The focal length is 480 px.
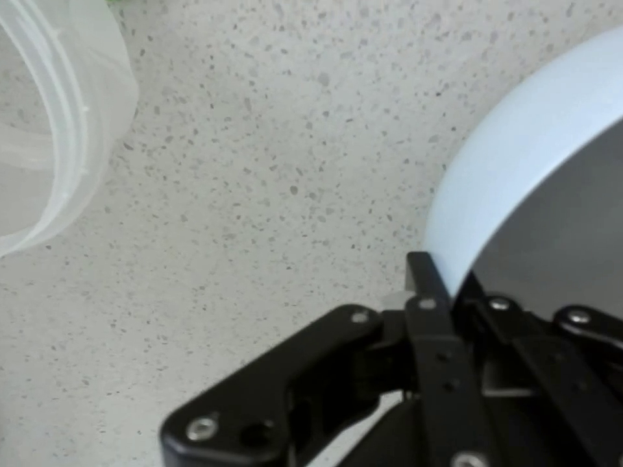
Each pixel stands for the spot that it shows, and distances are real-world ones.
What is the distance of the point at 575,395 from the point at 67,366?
11.70 inches

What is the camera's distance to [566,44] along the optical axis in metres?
0.182

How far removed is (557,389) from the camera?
8.4 centimetres

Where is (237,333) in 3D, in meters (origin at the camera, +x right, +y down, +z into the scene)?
(-0.042, 0.057, 0.275)

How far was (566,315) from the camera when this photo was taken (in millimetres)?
116

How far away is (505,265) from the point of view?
0.666 feet

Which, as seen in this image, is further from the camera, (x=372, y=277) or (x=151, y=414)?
(x=151, y=414)

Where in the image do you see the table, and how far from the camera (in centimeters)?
(265,163), 22.0 centimeters

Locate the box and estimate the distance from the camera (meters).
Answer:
(83,124), 0.146 meters

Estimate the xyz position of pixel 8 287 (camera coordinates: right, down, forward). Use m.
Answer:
(-0.164, 0.030, 0.273)

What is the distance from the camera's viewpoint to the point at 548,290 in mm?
207

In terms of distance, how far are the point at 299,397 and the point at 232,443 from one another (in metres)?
0.018

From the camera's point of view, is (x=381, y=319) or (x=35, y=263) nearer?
(x=381, y=319)

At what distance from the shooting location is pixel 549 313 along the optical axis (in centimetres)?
20.9

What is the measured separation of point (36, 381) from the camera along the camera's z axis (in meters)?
0.310

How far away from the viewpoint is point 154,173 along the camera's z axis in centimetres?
22.8

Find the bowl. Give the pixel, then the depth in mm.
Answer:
[614,188], 186 mm

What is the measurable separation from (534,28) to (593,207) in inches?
3.03

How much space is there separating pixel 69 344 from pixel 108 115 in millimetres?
186

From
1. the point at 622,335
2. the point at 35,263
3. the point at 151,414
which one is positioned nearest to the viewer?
the point at 622,335
